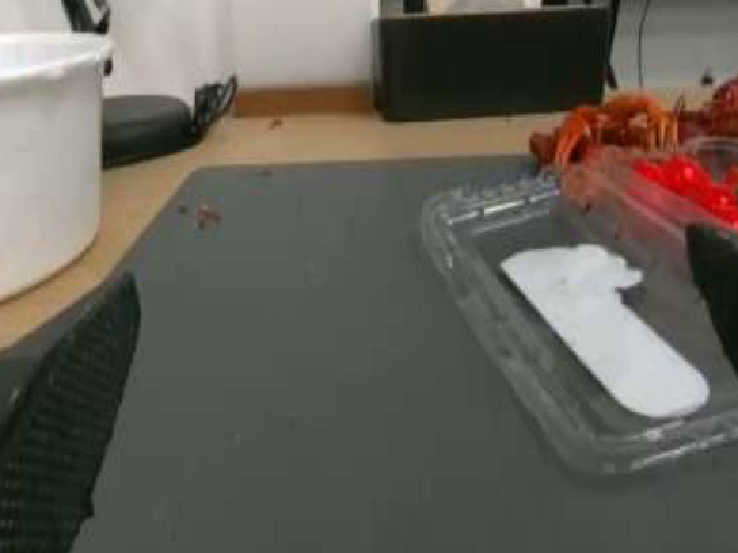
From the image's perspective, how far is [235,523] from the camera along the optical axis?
204 mm

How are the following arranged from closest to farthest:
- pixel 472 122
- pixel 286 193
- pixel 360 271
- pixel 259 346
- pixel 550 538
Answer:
pixel 550 538
pixel 259 346
pixel 360 271
pixel 286 193
pixel 472 122

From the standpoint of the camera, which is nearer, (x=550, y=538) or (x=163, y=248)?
(x=550, y=538)

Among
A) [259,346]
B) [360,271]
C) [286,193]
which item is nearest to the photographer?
[259,346]

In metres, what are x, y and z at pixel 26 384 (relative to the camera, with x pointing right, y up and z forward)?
(-0.045, -0.011, 0.087)

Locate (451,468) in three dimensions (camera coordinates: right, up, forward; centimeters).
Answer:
(2.6, -4.7, 22.1)

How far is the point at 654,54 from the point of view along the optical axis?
2675mm

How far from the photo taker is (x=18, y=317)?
0.33 m

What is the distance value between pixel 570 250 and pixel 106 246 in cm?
27.2

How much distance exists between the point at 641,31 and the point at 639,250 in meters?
2.50

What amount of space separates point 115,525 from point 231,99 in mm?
534

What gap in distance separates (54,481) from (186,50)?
0.70m

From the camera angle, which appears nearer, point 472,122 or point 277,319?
point 277,319

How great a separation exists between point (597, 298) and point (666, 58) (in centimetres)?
271.0

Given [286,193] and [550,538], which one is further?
[286,193]

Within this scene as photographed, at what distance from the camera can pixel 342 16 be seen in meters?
0.69

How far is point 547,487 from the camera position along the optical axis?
212 mm

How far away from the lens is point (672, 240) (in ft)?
1.02

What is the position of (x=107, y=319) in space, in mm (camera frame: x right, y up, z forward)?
(-43, -5, 108)

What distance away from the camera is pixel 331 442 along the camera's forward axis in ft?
0.77

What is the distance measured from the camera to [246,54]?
2.277 feet

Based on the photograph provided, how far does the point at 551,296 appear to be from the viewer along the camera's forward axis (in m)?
0.31

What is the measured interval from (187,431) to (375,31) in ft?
1.58
